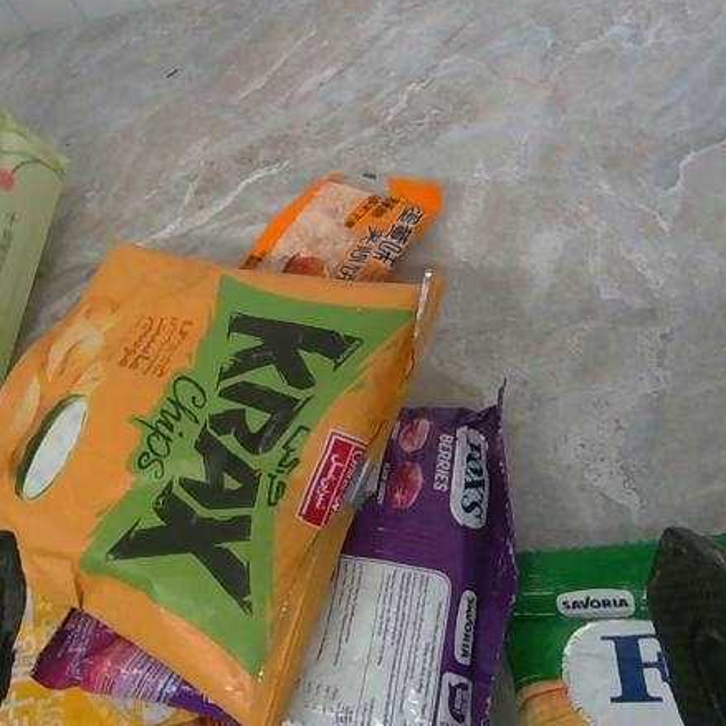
[request] right shift needed to reach the yellow packet at (28, 702)? (Y/N)
[reply] N.
[request] right shift needed to reach the purple packet at (407, 639)? (Y/N)
[reply] Y.
[request] right shift needed to reach the bag at (169, 452)? (Y/N)
[reply] N.
[request] right shift needed to reach the green packet at (587, 663)? (Y/N)
[reply] Y.
[request] How far should you strafe to line up with the orange packet at (341, 230)?
[reply] Right by 4 mm.
